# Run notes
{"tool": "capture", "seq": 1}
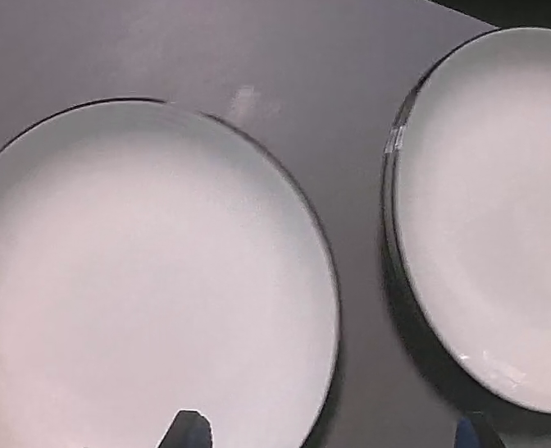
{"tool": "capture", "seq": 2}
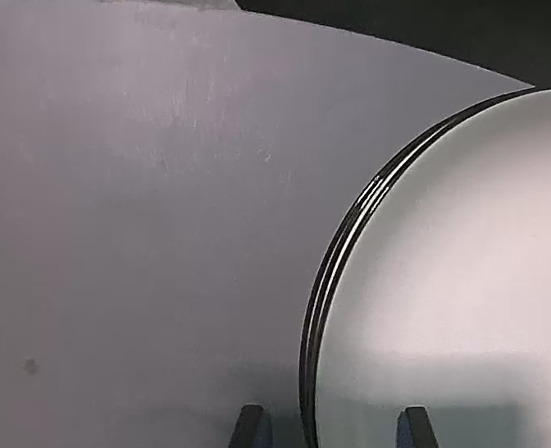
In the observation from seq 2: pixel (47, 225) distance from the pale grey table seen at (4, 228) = 18 mm
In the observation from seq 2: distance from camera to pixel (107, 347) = 157 mm
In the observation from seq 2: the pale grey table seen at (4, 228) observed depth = 158 mm
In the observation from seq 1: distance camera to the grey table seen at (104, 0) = 222 mm
